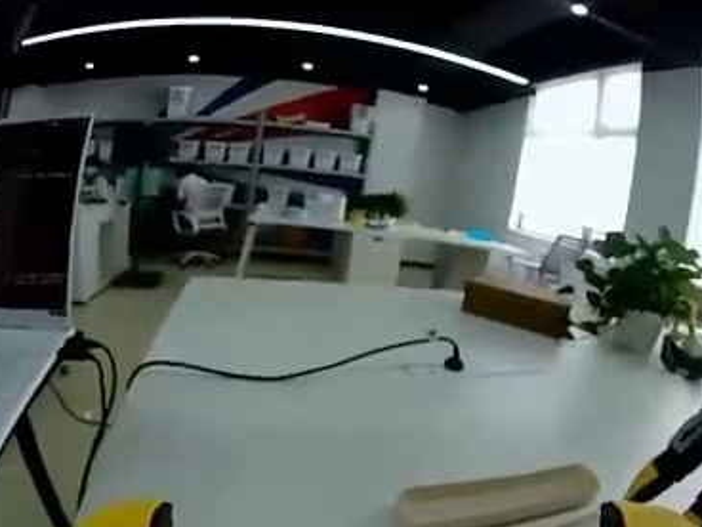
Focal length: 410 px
Input: Less than 29 cm from the camera: is that where the surface at x=298, y=375 is? Reply YES or NO.
Output: NO
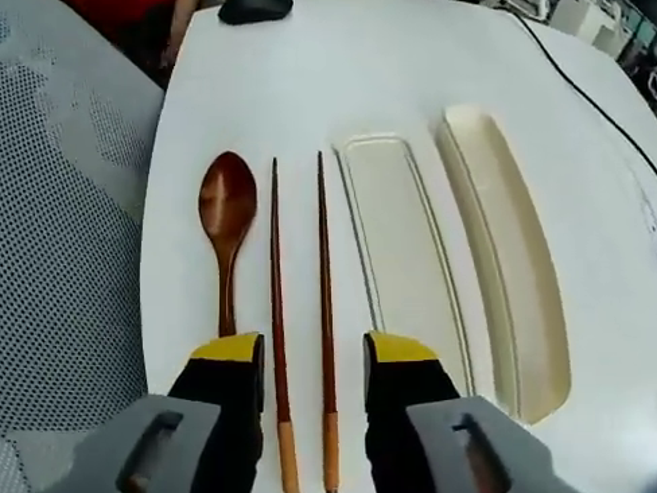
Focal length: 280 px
Input: Less than 47 cm from the camera: is that where the surface at x=317, y=156 is? Reply YES or NO.
Output: YES
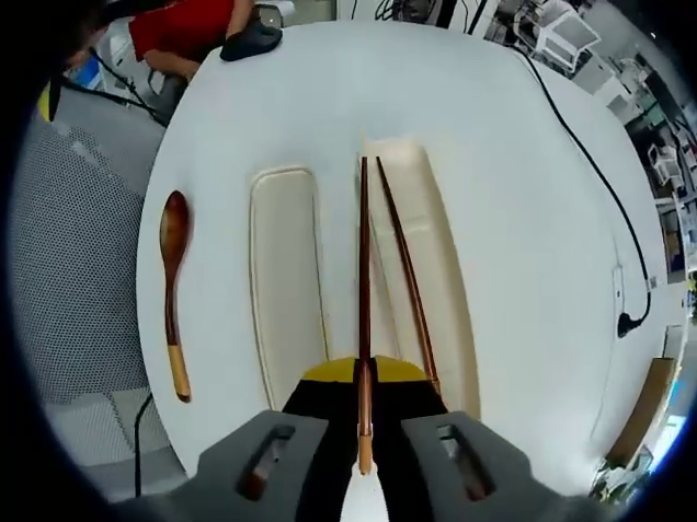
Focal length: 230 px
Input: Less than 20 cm from the camera: is that where the surface at x=296, y=288 is? Reply YES or NO.
Output: YES
